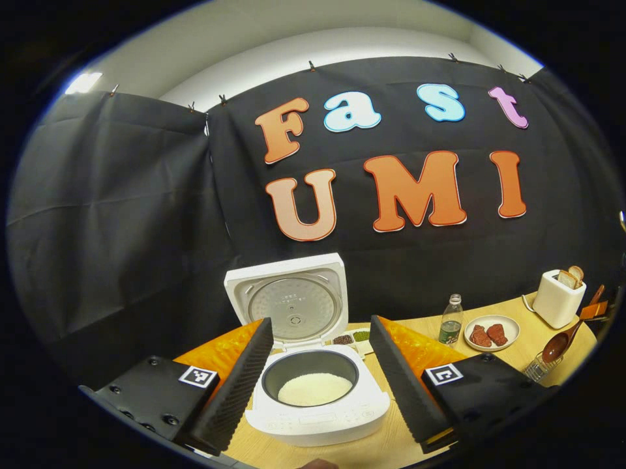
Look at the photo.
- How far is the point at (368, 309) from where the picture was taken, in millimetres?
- 822 mm
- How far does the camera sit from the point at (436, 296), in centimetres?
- 68 cm
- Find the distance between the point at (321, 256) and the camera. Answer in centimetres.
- 39 cm
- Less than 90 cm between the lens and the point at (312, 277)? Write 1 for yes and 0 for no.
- 1
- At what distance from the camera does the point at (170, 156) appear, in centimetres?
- 79 cm
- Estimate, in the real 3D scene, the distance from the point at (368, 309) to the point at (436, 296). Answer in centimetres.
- 30 cm
